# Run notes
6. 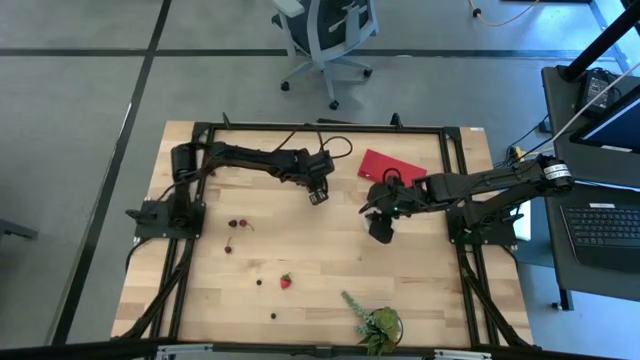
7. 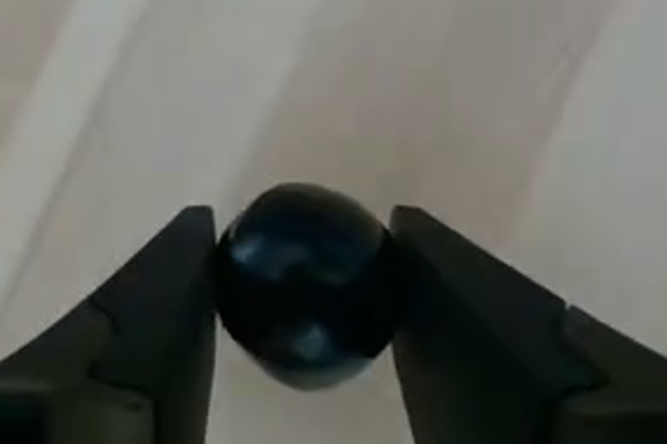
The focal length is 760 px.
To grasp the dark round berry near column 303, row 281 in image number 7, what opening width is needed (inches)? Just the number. 0.9
